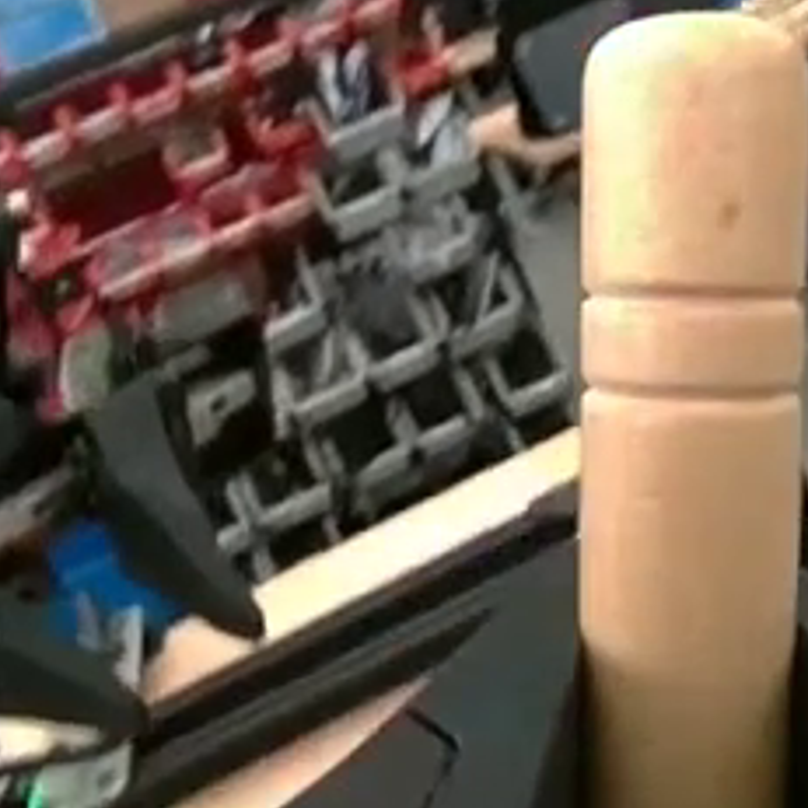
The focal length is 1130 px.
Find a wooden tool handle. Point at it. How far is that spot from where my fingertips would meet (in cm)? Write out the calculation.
Where the fingertips would meet: at (659, 612), depth ≈ 10.9 cm
Wooden tool handle: at (697, 78), depth ≈ 8.0 cm
Forward = object depth − fingertip depth = 8.0 − 10.9 = -2.9 cm
Right of the fingertips ≈ 0.0 cm
Down from the fingertips ≈ -4.3 cm
Total distance = √(forward² + right² + down²) = √((-2.9)² + 0.0² + (-4.3)²) = 5.2 cm
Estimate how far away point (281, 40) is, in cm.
198.5
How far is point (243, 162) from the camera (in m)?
2.072
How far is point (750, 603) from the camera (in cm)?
8.5
